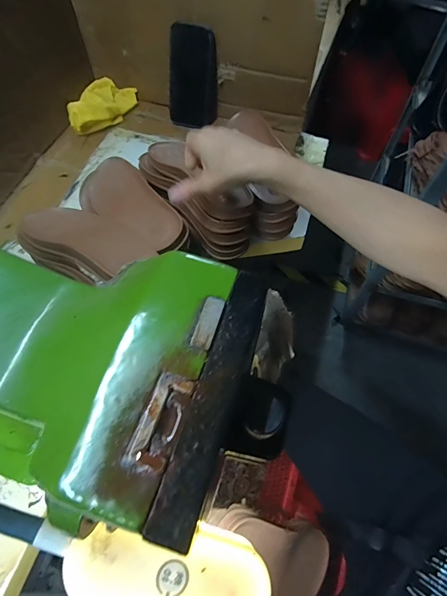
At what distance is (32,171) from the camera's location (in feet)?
2.110

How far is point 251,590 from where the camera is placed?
0.124 meters

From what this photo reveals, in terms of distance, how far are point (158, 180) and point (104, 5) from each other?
39.6 centimetres

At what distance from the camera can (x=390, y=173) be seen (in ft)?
3.873

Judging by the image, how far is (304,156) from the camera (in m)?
0.665

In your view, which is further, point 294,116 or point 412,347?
point 412,347

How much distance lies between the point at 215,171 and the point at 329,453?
1.714 ft

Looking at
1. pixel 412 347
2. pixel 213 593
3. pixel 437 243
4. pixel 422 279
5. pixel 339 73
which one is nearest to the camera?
pixel 213 593

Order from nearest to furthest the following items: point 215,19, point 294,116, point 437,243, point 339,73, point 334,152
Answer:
point 437,243 → point 215,19 → point 294,116 → point 339,73 → point 334,152

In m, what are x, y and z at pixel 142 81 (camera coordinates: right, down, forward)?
(-0.177, -0.473, 0.718)

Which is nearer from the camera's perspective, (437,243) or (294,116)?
(437,243)

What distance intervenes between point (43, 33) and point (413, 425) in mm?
1453

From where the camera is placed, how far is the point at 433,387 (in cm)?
115.0

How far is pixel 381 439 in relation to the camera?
1.880ft

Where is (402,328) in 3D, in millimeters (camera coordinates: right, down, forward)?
(589, 100, 1082)

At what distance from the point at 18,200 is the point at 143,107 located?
1.128 ft

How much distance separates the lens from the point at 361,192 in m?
0.331

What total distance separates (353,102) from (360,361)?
4.495 ft

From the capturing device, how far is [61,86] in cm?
65.9

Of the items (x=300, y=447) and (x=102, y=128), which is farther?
(x=102, y=128)

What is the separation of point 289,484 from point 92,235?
834 mm

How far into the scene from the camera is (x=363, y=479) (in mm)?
556

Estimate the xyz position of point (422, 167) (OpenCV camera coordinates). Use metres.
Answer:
(0.460, -0.301, 0.760)
